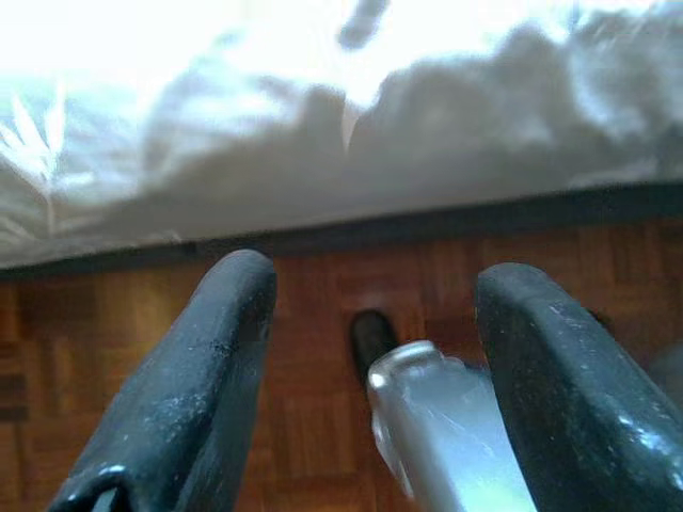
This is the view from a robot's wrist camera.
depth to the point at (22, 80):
20.3 cm
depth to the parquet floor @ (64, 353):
68.0 cm
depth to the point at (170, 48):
19.8 cm
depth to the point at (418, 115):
22.4 cm
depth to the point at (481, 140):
24.8 cm
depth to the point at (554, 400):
6.5 cm
